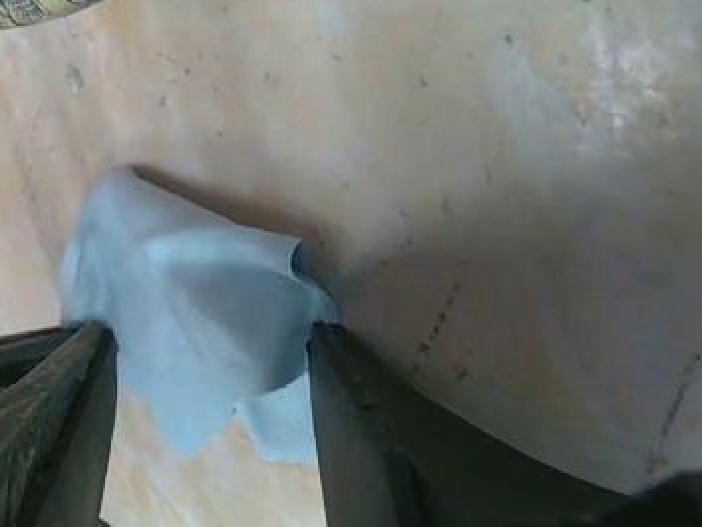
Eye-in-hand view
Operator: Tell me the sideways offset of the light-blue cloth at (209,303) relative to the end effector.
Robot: 0.2 cm to the left
